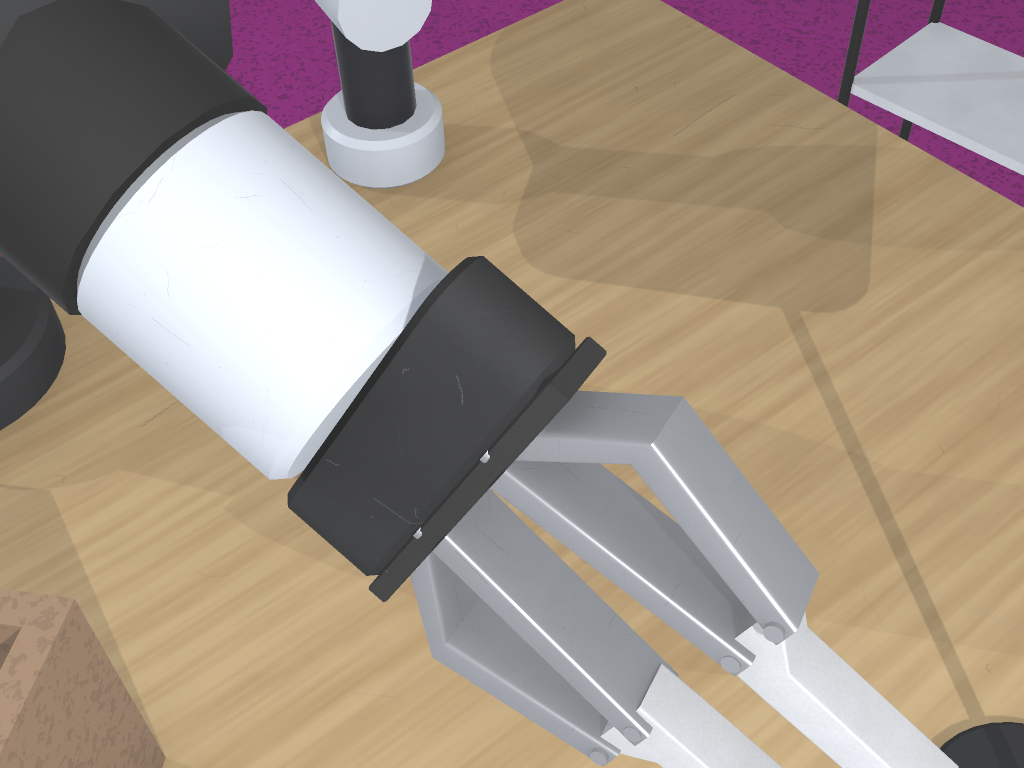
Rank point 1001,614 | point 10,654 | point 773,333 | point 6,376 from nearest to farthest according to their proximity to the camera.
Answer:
1. point 10,654
2. point 1001,614
3. point 6,376
4. point 773,333

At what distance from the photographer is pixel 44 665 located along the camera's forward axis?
370 millimetres

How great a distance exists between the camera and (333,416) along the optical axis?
0.879ft

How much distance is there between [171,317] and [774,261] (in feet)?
1.51

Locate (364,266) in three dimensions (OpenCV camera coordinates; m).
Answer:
(-0.033, -0.026, 0.261)

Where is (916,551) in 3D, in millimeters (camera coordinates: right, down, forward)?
(181, 75, 529)

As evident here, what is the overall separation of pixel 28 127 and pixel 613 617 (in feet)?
0.59

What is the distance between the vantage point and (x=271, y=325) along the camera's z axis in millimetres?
254

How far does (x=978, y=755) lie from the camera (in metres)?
0.46

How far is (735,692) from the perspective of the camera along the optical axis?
0.49 m

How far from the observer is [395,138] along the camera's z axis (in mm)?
687

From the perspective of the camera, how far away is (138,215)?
0.835 ft

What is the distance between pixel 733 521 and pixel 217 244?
126 millimetres

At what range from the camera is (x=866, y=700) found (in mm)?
270

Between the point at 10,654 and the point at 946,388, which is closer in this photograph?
the point at 10,654

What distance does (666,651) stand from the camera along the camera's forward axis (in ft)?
1.64

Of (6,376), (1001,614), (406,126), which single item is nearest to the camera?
(1001,614)

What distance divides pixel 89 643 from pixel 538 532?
0.694ft

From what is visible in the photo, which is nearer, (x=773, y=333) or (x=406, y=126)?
(x=773, y=333)

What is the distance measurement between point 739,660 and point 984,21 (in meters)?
2.58

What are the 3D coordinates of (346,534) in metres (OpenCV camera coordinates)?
(-0.042, 0.038, 0.298)

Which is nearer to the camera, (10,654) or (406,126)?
(10,654)

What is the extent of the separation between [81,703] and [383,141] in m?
0.39
